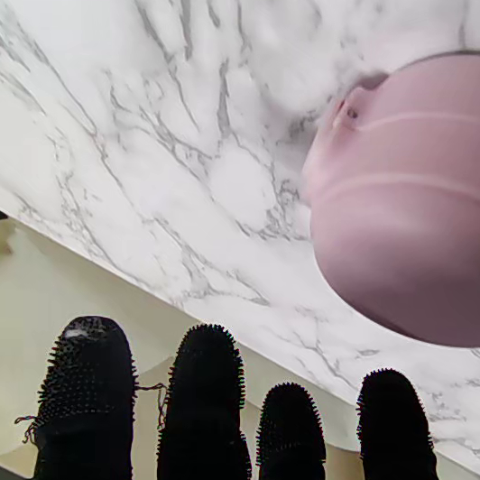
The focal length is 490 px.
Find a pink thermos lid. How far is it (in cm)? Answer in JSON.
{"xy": [454, 162], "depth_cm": 9.6}
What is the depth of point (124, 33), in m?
0.151
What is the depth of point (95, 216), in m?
0.287
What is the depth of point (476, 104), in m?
0.102
